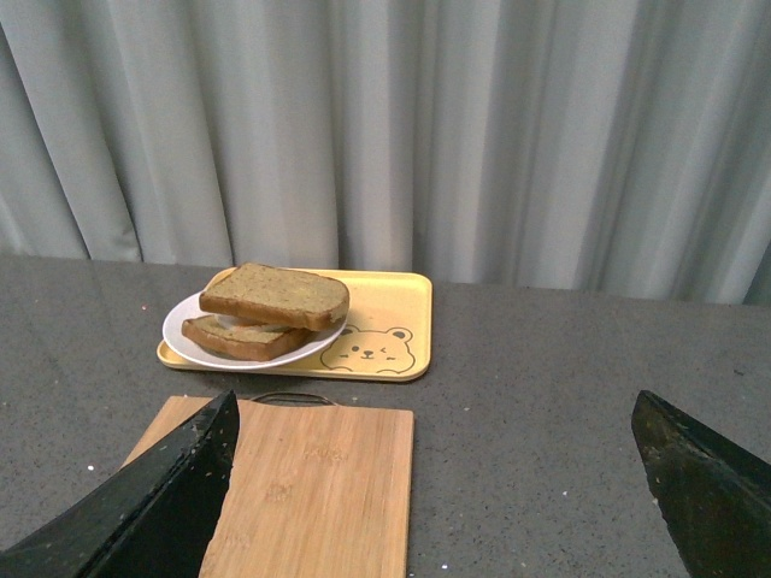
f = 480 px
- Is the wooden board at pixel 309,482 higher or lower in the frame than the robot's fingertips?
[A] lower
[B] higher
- A
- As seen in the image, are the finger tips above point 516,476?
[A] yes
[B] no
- A
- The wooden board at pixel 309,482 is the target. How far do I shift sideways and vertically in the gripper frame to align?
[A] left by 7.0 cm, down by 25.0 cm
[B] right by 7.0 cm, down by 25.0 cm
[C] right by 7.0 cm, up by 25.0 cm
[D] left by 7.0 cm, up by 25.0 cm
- A
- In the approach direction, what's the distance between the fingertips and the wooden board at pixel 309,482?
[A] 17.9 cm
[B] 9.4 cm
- A
